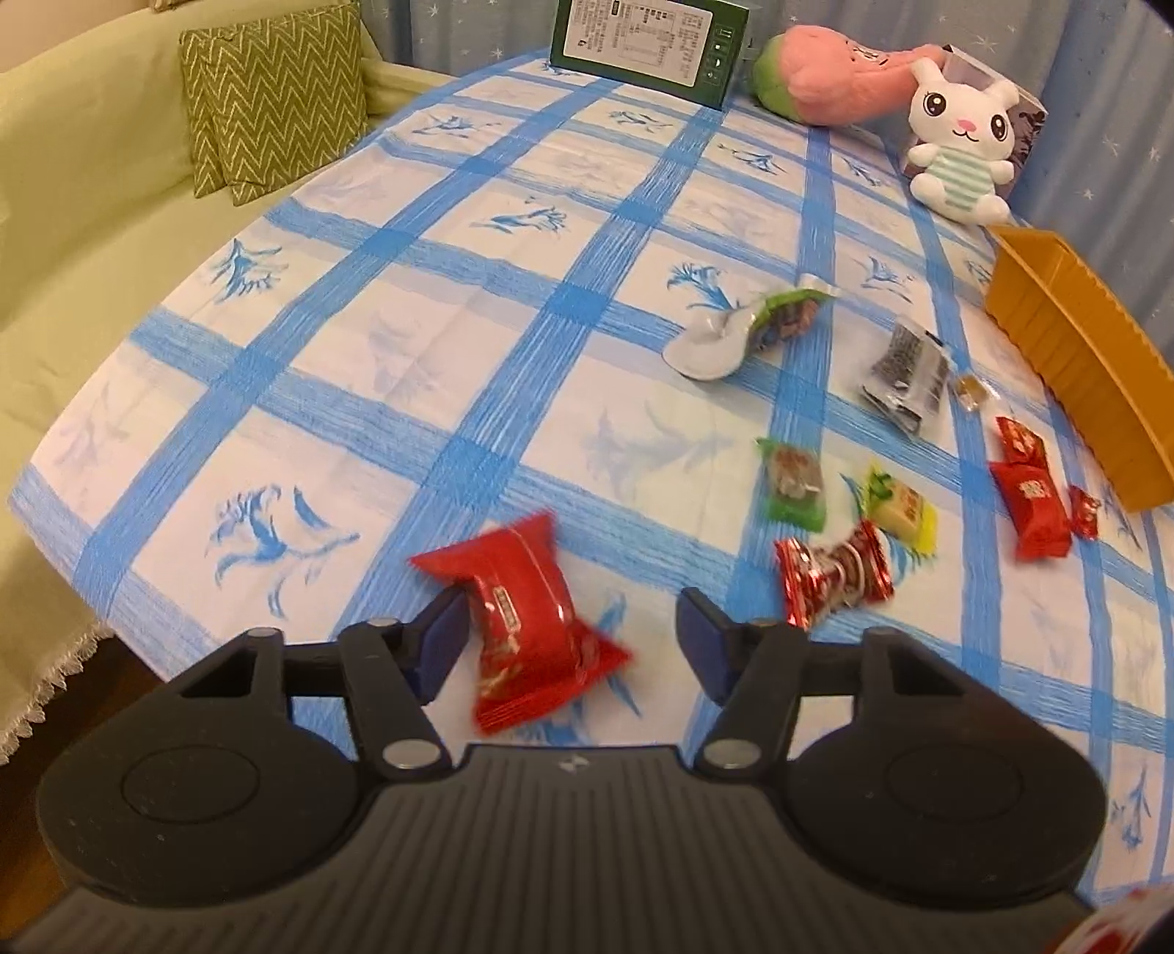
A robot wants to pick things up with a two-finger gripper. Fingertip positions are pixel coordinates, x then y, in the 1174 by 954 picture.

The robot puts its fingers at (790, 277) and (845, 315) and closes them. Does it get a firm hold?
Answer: No

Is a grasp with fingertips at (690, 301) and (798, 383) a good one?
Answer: Yes

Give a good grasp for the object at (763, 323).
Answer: [[736, 304], [807, 365]]

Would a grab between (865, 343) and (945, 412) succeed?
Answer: Yes

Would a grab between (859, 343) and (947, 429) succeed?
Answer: Yes

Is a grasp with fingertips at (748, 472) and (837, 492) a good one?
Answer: Yes

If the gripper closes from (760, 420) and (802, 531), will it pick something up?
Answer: No

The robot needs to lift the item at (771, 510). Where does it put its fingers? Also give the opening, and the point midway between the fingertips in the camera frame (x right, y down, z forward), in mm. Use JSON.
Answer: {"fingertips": [[737, 473], [842, 489]], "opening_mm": 52, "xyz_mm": [93, 7, 220]}

